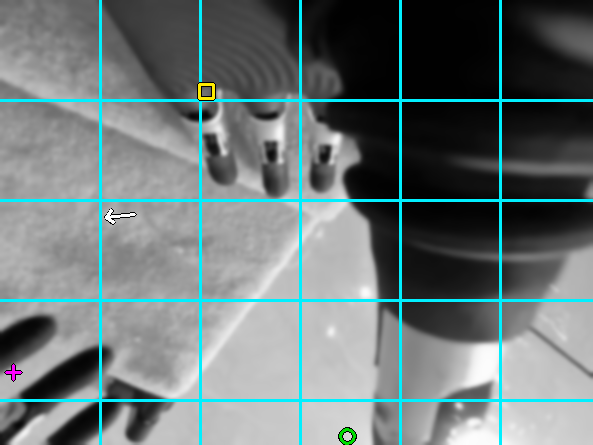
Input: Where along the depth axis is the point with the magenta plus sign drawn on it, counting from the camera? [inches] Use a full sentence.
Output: Measured from the camera, the point with the magenta plus sign drawn on it is 10.3 inches away.
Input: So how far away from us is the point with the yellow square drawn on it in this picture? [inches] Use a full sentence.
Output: The point with the yellow square drawn on it has a depth from the camera of 4.5 inches.
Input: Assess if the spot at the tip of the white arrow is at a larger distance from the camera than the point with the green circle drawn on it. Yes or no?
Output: No
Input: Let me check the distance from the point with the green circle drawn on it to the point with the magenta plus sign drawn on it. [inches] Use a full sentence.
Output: From the point with the green circle drawn on it to the point with the magenta plus sign drawn on it it is 14.5 inches.
